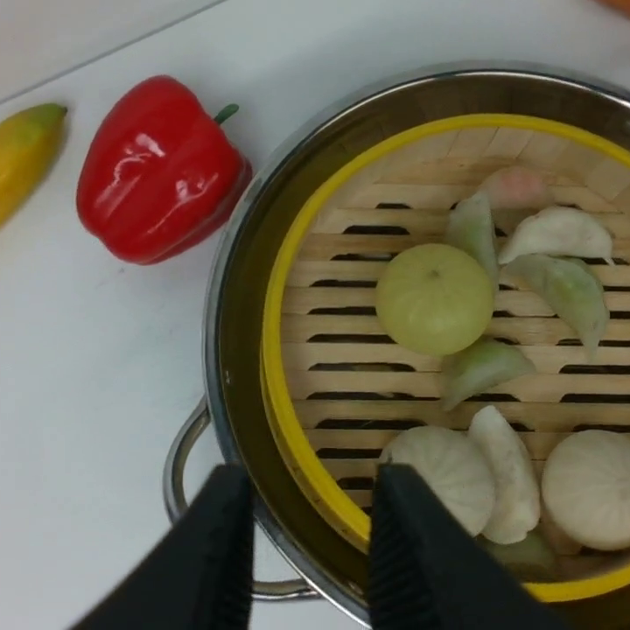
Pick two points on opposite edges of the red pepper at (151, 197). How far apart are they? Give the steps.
Physical span: about 8.7 cm
Opposite edges: (121, 258), (199, 102)
Apparent span = sqrt((199 - 121)^2 + (258 - 102)^2) = 174 px
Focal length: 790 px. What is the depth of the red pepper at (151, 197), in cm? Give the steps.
Distance from the camera = focal length * physical span / apparent span = 790 * 8.7 / 174 = 39.5 cm
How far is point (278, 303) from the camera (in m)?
0.348
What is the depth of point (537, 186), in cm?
39.6
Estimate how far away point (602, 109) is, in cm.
38.4
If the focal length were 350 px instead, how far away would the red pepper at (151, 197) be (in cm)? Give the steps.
Distance from the camera = focal length * physical span / apparent span = 350 * 8.7 / 174 = 17.5 cm
